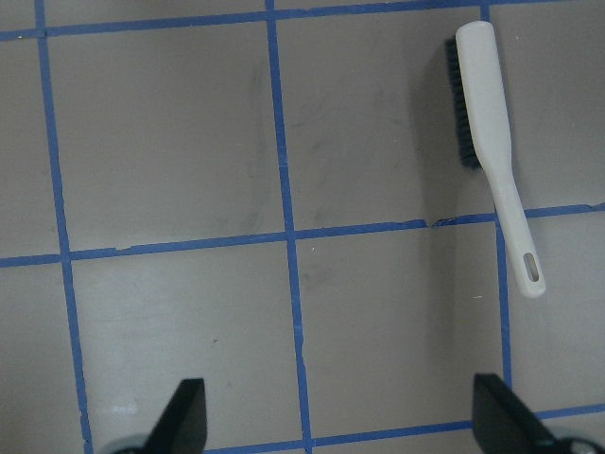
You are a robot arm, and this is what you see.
Query: Relative to where the hand is now, is the handle seen at column 522, row 257 left or right? Reply in plain English.
Result: Right, as far as I can tell.
Query: How far to go forward till I'm level with the handle seen at column 522, row 257? Reply in plain English.
Result: 0.259 m from the fingertips.
Query: I'm the arm. In my wrist camera, how far is the handle seen at column 522, row 257 above or below where I'm pointing? Reply in plain English.
Result: I'd say 0.005 m up.
